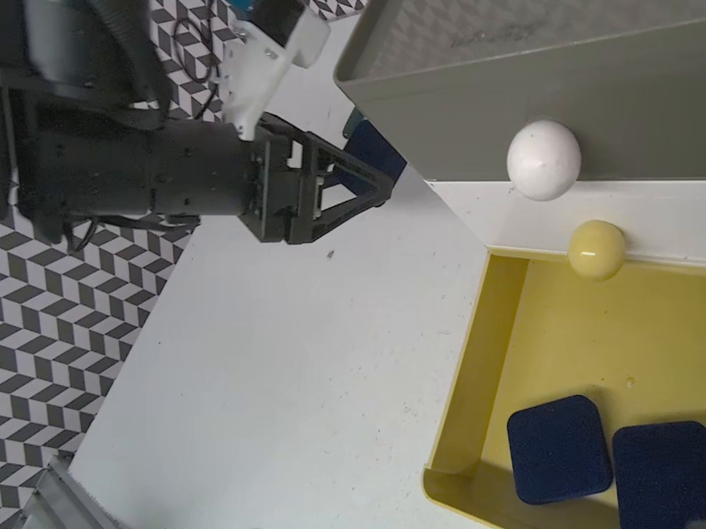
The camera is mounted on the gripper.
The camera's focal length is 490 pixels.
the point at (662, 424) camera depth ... 24.3 centimeters
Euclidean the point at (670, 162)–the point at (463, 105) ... 8.1 centimeters
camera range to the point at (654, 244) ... 21.1 centimeters
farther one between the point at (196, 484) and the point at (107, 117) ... the point at (196, 484)
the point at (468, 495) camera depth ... 30.4 centimeters
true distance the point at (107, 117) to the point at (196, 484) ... 35.4 centimeters
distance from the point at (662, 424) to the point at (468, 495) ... 12.7 centimeters
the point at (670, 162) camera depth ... 16.0 centimeters
